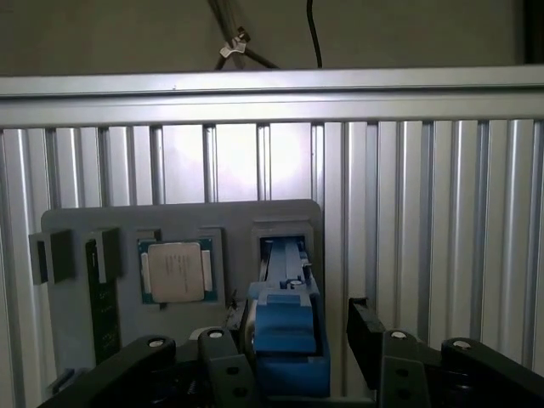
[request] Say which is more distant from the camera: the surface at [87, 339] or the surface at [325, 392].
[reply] the surface at [87, 339]
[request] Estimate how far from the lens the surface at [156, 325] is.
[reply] 246 mm
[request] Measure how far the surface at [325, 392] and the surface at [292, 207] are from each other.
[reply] 149 mm
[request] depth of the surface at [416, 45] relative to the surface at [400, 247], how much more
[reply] 737 mm
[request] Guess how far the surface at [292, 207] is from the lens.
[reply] 241 mm
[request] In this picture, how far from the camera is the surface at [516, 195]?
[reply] 248 mm
